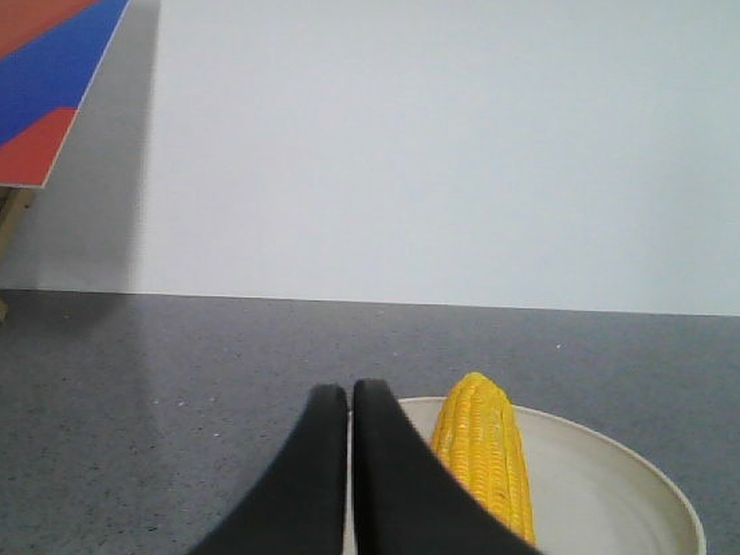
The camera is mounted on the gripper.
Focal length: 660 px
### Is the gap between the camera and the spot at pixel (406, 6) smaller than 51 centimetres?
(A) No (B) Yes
(A)

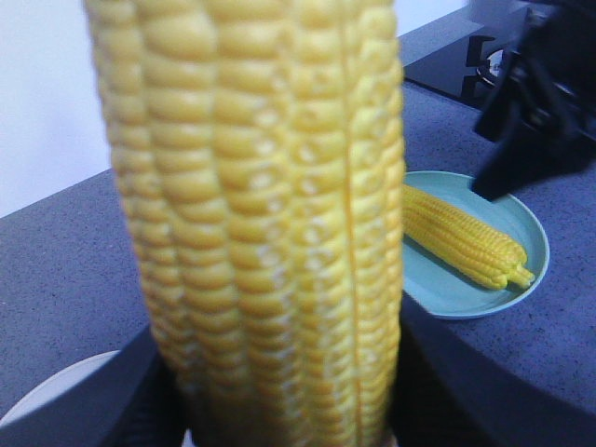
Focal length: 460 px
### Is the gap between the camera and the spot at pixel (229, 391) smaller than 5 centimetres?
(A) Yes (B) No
(B)

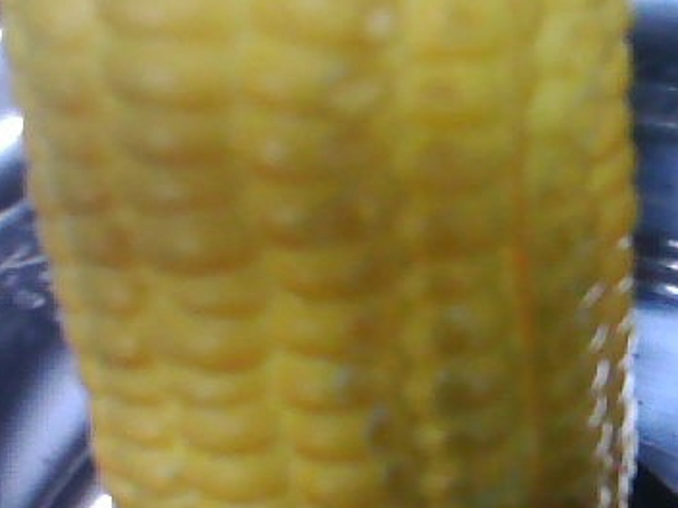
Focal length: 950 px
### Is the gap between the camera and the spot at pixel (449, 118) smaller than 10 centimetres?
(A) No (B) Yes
(B)

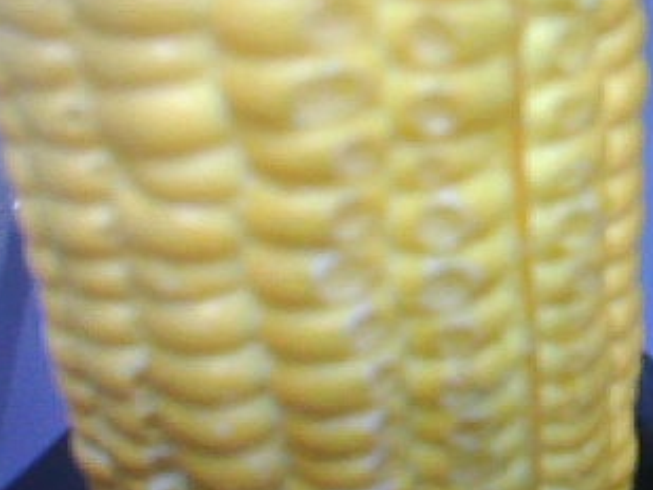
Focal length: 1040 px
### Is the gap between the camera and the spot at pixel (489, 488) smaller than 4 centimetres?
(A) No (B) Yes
(A)

